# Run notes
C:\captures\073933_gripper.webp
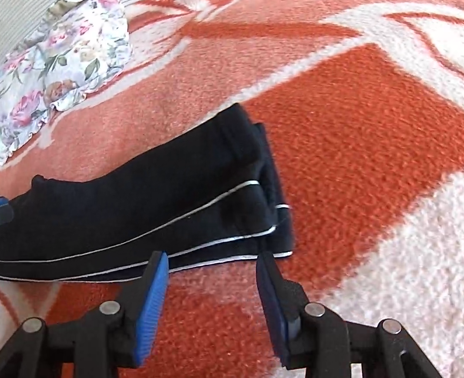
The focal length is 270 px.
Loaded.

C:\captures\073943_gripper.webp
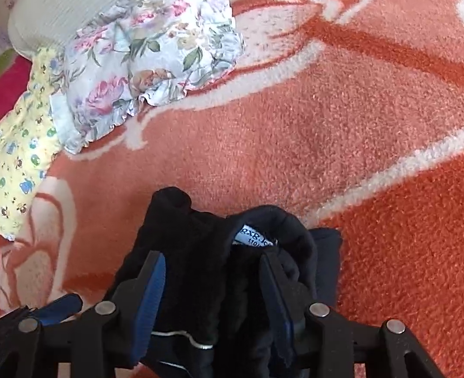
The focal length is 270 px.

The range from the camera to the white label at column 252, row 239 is 15 centimeters.
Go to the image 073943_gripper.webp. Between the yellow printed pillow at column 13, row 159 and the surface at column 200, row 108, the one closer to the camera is the surface at column 200, row 108.
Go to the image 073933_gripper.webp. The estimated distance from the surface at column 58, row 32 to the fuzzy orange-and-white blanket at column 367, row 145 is 62 centimeters.
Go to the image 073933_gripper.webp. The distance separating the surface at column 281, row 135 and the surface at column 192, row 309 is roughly 14 centimeters.
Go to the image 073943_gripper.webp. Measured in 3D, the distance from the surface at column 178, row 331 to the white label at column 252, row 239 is 7 centimeters.
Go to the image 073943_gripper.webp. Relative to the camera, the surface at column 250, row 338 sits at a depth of 13 centimeters.
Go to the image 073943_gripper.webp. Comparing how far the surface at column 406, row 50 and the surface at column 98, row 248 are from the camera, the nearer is the surface at column 406, row 50.
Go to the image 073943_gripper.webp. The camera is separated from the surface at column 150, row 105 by 43 centimeters.
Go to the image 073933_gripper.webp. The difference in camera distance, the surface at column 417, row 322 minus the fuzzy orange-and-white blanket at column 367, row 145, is -6 centimeters.
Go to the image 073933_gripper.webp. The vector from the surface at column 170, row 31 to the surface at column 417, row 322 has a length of 53 centimeters.
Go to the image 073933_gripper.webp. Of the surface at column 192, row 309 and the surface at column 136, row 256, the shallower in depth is the surface at column 192, row 309.
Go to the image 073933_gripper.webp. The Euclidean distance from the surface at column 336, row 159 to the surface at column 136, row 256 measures 16 centimeters.
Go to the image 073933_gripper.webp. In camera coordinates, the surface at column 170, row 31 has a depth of 43 centimeters.
